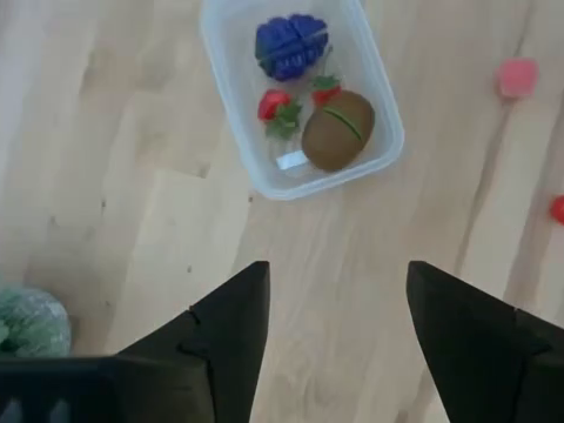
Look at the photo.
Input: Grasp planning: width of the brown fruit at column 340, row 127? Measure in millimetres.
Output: 64 mm
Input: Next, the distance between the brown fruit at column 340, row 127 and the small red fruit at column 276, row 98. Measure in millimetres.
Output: 63 mm
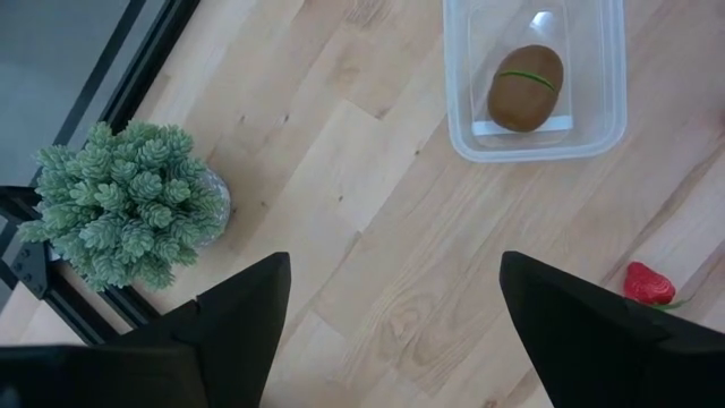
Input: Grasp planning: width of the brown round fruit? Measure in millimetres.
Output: 48 mm
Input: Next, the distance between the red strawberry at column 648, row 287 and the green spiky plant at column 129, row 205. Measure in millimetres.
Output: 395 mm
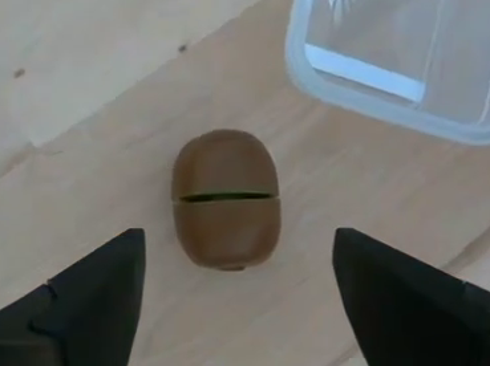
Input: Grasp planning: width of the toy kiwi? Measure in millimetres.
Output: 48 mm
